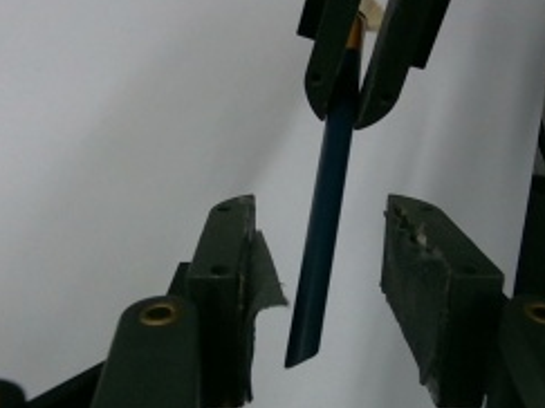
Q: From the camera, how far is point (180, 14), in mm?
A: 320 millimeters
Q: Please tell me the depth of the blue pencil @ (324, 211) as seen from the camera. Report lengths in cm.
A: 10.9 centimeters
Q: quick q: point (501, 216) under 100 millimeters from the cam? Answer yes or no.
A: No
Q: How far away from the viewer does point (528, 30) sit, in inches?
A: 11.6 inches
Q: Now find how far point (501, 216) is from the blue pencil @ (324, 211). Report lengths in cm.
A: 15.0 centimeters
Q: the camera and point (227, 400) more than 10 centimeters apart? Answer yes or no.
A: No
